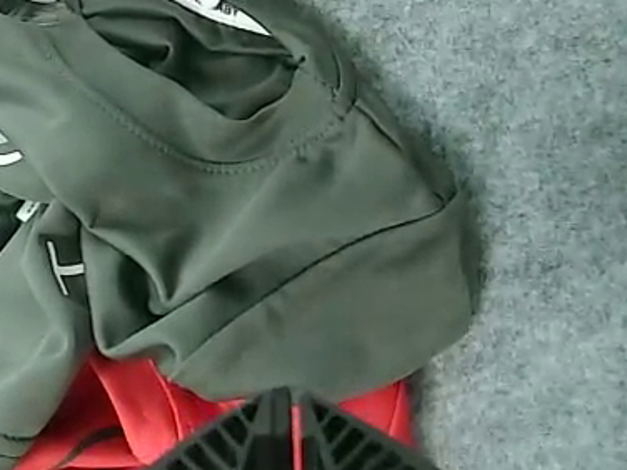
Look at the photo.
pixel column 169, row 232 depth estimate: 24.4 centimetres.
pixel column 326, row 22 to pixel column 245, row 157 dist: 6.9 centimetres.
pixel column 145, row 194 distance to camera: 24.7 centimetres.
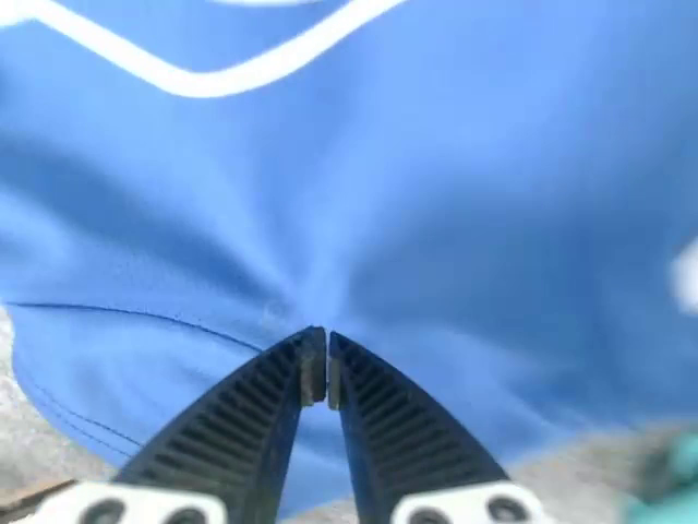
pixel column 206, row 67 depth estimate: 11.3 centimetres.
pixel column 505, row 277 to pixel column 132, row 95 dist: 10.4 centimetres.
pixel column 132, row 95 distance to camera: 11.7 centimetres.
